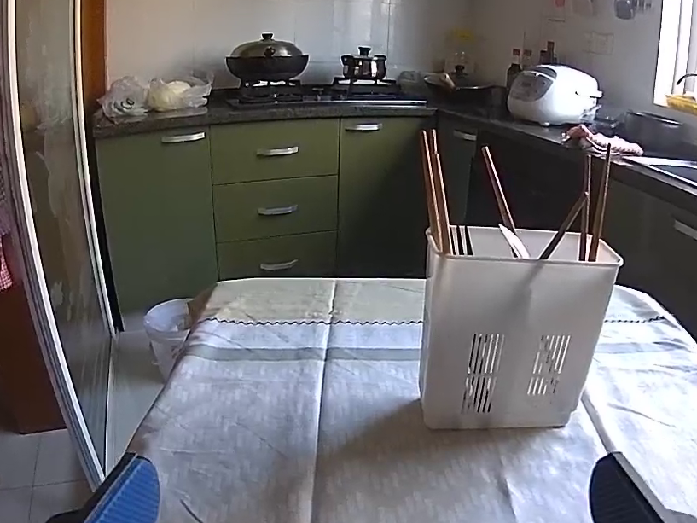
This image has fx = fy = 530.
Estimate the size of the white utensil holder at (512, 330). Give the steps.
Actual size ≈ 16.4 cm
Edges: (514, 428), (525, 230)
Size in the image = sqrt((525 - 514)^2 + (428 - 230)^2) = 198 px
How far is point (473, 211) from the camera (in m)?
1.83
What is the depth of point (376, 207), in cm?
203.1
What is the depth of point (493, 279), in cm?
35.7
